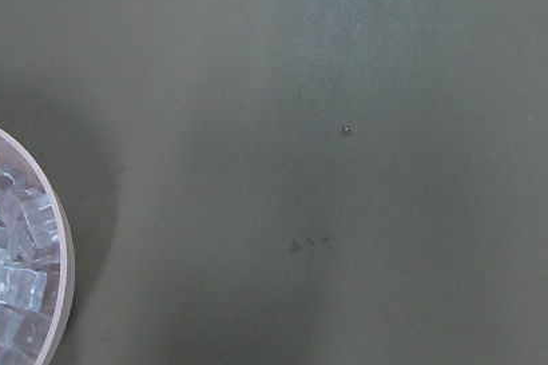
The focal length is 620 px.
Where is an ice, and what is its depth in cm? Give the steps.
Pixel: (20, 289)
Edge pixels: (1, 283), (43, 292)
Apparent span = sqrt((43 - 1)^2 + (292 - 283)^2) = 43 px
Physical span ≈ 2.6 cm
Depth = focal length * physical span / apparent span = 620 * 2.6 / 43 = 37.5 cm
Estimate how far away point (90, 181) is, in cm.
44.7
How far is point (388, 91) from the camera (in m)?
0.45
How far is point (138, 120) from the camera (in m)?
0.46
